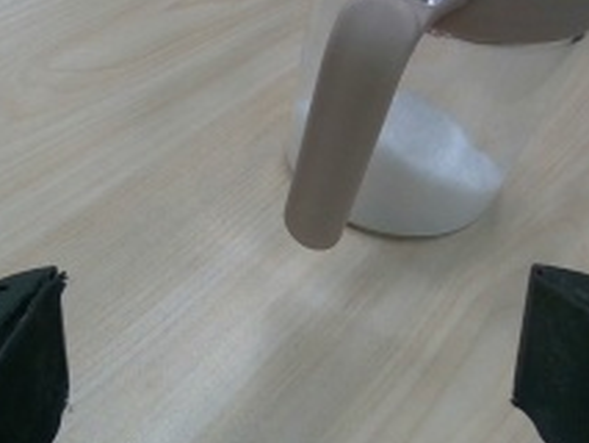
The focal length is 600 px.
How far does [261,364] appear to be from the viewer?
0.17 metres

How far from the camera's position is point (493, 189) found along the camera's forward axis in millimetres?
208

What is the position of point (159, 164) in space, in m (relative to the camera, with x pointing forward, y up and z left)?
(0.213, 0.020, 0.049)

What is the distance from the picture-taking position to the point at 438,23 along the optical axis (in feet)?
0.48

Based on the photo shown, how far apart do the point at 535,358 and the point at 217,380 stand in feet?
0.30

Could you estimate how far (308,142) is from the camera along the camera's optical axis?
0.15 meters

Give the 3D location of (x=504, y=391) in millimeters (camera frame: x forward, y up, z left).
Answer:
(174, -49, -60)

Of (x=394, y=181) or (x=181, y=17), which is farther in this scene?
(x=181, y=17)

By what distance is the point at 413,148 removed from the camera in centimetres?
18.0

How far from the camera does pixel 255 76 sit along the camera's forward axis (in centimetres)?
25.7

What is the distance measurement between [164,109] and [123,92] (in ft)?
0.06

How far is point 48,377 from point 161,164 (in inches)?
5.33

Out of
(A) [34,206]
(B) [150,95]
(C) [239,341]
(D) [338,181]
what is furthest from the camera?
(B) [150,95]

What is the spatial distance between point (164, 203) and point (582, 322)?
144mm

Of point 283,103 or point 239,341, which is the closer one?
point 239,341

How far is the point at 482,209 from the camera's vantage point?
0.698 feet

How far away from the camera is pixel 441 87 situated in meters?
0.17

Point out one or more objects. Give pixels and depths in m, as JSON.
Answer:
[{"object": "jar", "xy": [432, 76], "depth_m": 0.162}]
